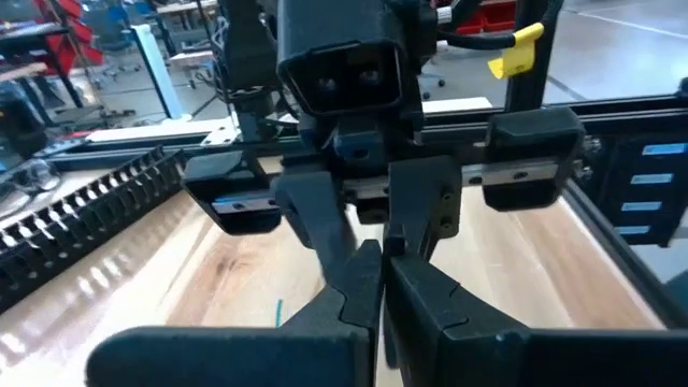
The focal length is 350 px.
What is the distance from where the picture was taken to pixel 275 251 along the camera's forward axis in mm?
327

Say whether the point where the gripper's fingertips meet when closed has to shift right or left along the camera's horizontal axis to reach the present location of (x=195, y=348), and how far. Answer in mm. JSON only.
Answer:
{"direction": "left", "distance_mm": 25}

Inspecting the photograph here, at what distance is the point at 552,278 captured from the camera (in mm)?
261

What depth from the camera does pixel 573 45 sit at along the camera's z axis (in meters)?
3.531

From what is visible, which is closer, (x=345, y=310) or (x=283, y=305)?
(x=345, y=310)

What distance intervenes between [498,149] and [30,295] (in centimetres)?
40.5

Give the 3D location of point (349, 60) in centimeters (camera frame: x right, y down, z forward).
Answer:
(0.1, -5.1, 13.2)

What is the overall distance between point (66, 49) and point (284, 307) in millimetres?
4500

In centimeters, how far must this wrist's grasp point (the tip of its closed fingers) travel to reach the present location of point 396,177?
4.6

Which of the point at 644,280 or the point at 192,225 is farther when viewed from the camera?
the point at 192,225

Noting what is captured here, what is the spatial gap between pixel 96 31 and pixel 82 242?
15.120ft

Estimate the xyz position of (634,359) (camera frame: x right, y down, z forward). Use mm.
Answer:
(29, 16, 35)

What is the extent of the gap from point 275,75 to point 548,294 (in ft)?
1.254

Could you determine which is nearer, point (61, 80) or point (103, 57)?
point (61, 80)

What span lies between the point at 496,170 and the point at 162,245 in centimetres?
32.8

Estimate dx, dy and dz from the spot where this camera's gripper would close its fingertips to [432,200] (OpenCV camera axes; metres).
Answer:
(0.025, -0.018, 0.032)

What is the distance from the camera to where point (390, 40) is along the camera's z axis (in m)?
0.124

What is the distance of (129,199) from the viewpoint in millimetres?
390

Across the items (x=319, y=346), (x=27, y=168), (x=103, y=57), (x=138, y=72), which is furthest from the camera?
(x=138, y=72)

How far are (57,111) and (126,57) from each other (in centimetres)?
129.5

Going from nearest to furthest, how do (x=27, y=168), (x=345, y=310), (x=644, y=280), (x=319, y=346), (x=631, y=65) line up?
1. (x=319, y=346)
2. (x=345, y=310)
3. (x=644, y=280)
4. (x=27, y=168)
5. (x=631, y=65)

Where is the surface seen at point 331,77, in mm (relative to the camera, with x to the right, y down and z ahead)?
(-6, -47, 139)

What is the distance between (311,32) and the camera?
0.421 feet

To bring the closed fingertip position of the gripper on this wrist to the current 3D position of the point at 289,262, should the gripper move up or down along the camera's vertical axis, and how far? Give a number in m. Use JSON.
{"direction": "down", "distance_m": 0.040}

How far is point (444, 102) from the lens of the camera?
59.0 centimetres

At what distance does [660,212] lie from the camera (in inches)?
18.64

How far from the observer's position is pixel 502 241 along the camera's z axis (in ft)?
0.991
